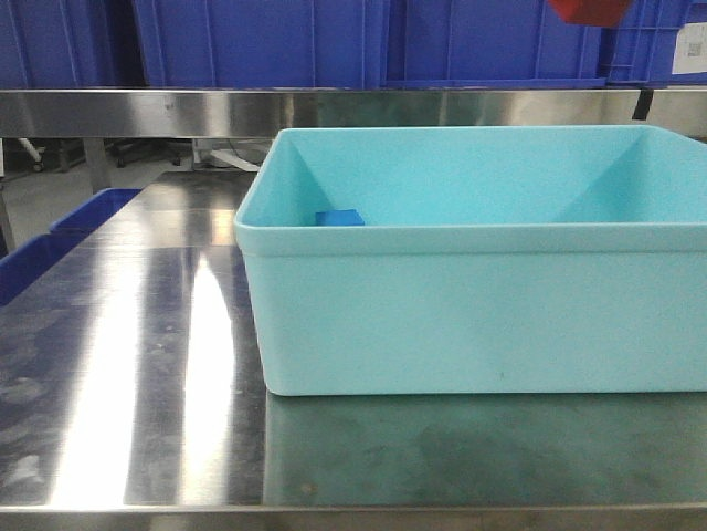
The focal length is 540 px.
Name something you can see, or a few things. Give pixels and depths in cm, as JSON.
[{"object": "steel shelf front rail", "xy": [148, 113], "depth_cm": 68.6}]
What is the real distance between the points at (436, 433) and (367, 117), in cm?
47.9
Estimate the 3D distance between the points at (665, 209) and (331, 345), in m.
0.318
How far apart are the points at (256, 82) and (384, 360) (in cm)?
57.8
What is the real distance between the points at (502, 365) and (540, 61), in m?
0.705
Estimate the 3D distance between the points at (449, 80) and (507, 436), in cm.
66.6
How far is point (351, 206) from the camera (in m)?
0.484
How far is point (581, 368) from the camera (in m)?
0.284
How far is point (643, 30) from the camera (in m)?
0.842
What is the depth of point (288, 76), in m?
0.747
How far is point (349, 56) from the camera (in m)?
0.739
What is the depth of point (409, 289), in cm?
26.2
